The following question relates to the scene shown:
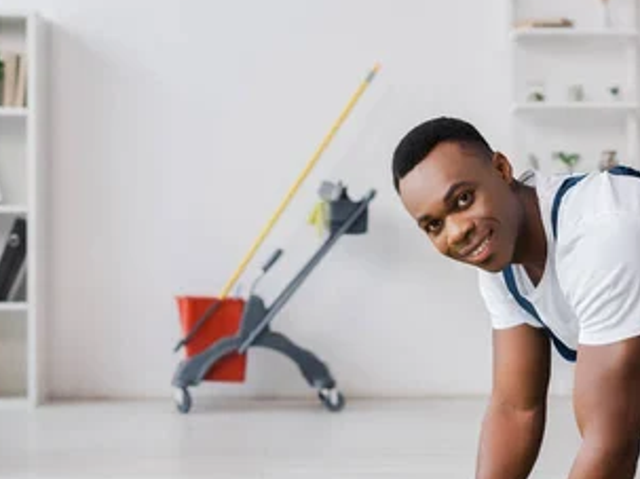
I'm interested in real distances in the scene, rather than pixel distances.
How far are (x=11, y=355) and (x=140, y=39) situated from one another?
4.28ft

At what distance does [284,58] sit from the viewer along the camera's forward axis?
560 cm

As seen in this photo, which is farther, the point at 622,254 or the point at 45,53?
the point at 45,53

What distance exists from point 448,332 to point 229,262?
0.89 meters

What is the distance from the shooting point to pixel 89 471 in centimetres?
368

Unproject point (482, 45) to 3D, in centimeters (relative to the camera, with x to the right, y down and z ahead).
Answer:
(63, -76, 560)

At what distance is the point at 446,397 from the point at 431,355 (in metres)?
0.17

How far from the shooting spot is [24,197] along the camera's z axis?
18.2 feet

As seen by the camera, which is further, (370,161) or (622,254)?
(370,161)

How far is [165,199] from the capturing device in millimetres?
5576

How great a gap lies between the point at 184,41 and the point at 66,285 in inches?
41.1

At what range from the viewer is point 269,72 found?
5599 mm

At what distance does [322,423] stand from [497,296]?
268cm

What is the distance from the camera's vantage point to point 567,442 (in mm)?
4219

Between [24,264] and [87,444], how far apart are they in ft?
4.31

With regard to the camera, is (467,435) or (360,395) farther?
(360,395)

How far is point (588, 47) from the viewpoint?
5599 mm

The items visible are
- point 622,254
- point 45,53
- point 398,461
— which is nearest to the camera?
point 622,254

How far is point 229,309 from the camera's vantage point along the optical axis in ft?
17.0

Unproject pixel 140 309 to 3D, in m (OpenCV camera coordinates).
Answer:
(-0.69, 0.27, 5.58)

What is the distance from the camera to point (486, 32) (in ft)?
18.4

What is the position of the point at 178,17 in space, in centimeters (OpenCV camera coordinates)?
(-54, -85, 558)

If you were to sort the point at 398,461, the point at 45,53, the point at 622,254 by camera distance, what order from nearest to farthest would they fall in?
the point at 622,254, the point at 398,461, the point at 45,53
